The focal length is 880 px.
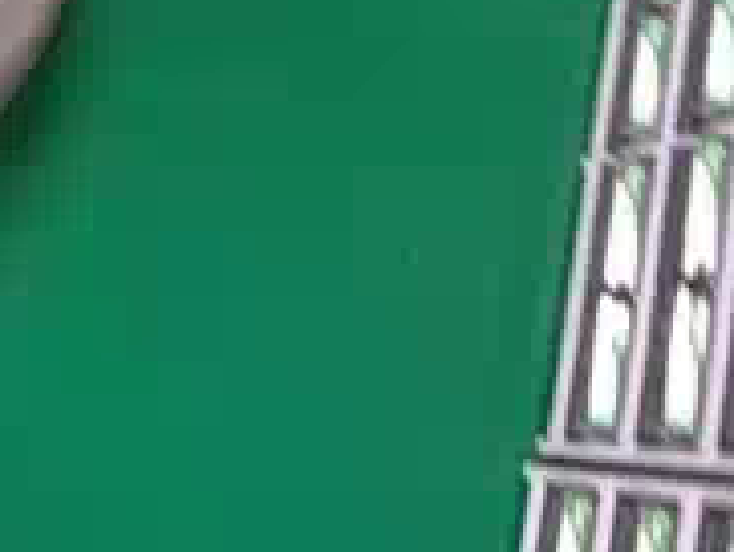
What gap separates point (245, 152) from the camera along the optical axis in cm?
41.2

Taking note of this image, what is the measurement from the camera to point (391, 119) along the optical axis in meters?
0.46

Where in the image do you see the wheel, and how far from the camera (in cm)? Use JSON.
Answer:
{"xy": [10, 26], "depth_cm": 34.0}

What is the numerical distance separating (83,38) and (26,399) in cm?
16.1

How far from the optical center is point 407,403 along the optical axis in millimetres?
439

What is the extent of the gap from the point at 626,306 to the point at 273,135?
196mm

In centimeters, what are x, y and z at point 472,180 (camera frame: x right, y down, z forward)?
(5.3, -4.9, 47.6)

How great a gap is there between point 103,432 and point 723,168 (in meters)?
0.32

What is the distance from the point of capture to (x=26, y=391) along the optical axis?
0.35 metres

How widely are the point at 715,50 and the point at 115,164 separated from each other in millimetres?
303

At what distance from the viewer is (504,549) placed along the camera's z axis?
0.46 meters

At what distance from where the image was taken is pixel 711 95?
465 mm

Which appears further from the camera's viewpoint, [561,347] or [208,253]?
[561,347]

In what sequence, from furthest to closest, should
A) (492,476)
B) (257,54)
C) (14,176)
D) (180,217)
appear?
(492,476), (257,54), (180,217), (14,176)

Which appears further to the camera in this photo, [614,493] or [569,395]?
[569,395]

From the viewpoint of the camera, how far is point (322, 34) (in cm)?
44.0

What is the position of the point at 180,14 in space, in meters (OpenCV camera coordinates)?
(-0.087, -0.121, 0.405)

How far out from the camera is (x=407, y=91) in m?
0.46
